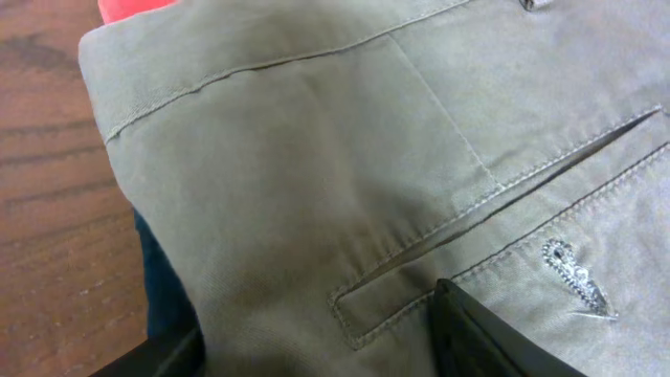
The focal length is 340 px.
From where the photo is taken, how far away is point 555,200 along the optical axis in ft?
0.335

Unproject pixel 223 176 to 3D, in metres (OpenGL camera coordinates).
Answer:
(-0.027, 0.003, -0.086)

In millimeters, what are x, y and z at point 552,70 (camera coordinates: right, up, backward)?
(78, 41, -119)

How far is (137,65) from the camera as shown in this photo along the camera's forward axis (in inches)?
3.84

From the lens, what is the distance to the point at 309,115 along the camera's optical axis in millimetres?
98

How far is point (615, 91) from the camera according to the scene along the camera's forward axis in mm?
117

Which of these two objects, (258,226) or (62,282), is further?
(62,282)

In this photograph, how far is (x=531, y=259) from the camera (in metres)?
0.094

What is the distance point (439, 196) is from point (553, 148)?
0.046 metres

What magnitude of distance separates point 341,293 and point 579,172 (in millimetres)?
85

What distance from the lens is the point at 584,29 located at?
12.4cm

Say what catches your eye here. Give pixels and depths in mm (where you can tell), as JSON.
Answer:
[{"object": "pale khaki-green shorts", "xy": [313, 167], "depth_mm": 92}, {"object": "navy garment", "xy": [162, 283]}]

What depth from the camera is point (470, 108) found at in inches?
4.42

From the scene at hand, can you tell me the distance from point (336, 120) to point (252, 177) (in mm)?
31

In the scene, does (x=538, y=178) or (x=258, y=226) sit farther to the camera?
(x=538, y=178)

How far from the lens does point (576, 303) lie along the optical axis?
0.300 feet

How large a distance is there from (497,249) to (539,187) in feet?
0.089

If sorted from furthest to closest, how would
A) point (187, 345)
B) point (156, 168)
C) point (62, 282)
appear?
point (62, 282) → point (156, 168) → point (187, 345)
